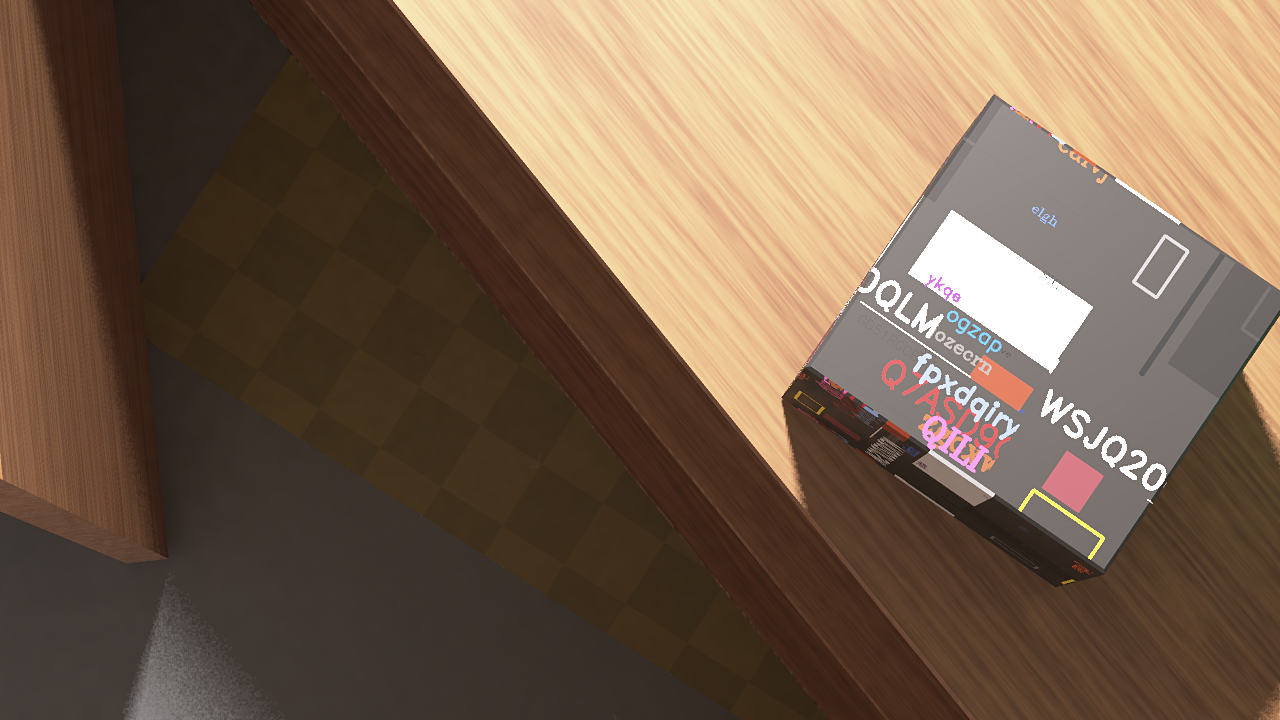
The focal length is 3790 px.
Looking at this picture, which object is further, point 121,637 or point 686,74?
point 121,637

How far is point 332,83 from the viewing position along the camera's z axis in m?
1.26

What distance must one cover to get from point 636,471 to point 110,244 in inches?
7.76

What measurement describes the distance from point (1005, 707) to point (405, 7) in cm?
21.0

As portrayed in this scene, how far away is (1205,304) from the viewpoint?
0.79m

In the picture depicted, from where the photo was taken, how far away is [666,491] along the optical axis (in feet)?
4.11

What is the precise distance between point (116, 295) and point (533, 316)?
154 mm

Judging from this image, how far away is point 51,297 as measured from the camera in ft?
3.25

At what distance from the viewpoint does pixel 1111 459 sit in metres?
0.79

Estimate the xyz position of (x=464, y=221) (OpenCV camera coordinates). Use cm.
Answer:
(-5.8, -4.6, 126.0)

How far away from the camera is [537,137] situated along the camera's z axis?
0.86 metres

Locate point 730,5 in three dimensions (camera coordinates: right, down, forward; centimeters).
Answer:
(2.1, -8.1, 86.8)

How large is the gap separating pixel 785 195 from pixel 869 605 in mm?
220

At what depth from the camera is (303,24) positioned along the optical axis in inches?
49.80

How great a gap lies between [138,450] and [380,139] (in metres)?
0.14

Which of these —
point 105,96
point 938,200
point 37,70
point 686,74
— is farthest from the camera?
point 105,96

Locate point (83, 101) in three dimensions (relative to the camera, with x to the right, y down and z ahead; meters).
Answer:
(-0.166, -0.077, 1.133)

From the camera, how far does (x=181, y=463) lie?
1260 mm

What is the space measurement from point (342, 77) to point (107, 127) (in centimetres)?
9.6

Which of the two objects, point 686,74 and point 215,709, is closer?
point 686,74

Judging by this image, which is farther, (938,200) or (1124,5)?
(1124,5)

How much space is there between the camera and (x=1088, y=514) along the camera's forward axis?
784 millimetres

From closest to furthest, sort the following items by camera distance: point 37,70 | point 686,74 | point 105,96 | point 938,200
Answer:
point 938,200
point 686,74
point 37,70
point 105,96
